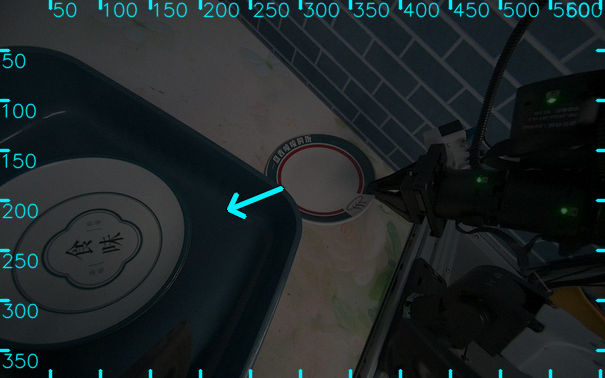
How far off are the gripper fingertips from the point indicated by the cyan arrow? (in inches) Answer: 9.0
